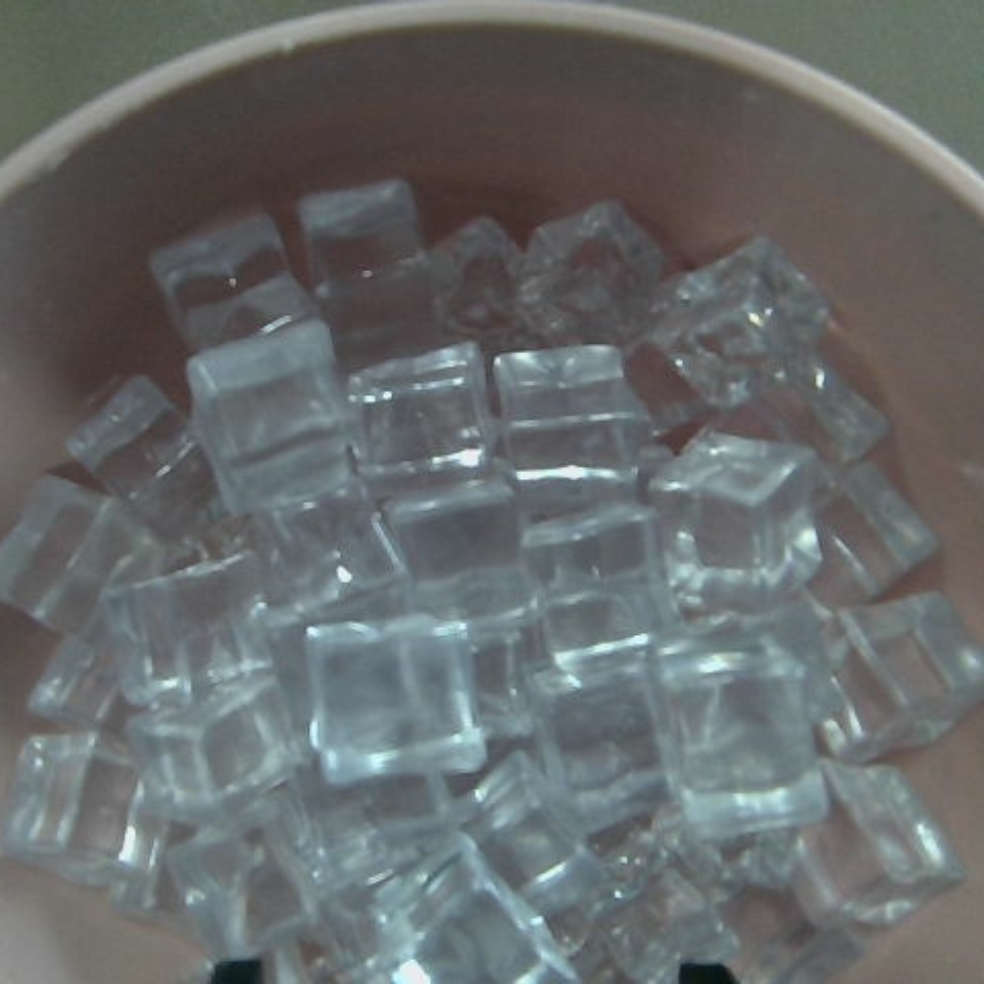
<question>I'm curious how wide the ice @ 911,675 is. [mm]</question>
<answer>26</answer>
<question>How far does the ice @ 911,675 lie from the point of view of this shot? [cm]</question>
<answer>16.3</answer>
